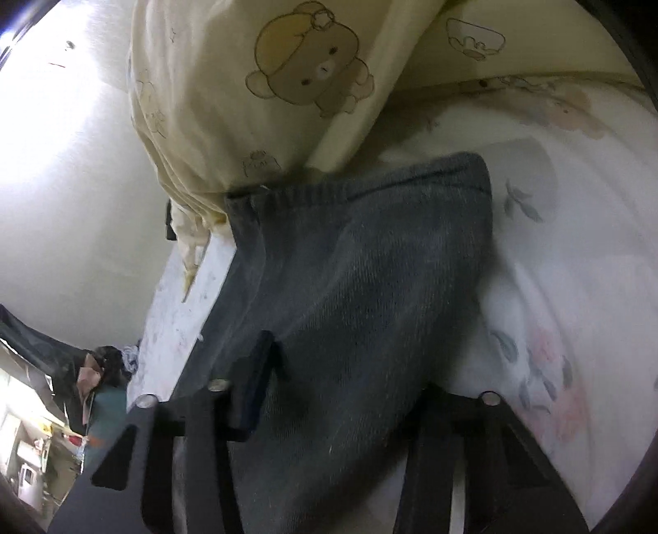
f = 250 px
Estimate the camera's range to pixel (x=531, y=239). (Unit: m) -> approximately 0.061m
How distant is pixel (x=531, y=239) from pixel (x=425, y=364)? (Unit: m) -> approximately 0.055m
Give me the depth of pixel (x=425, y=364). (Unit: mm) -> approximately 69mm
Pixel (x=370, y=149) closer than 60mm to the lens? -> nope
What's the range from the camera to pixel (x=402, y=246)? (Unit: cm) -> approximately 8.7cm
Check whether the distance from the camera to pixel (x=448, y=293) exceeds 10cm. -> nope
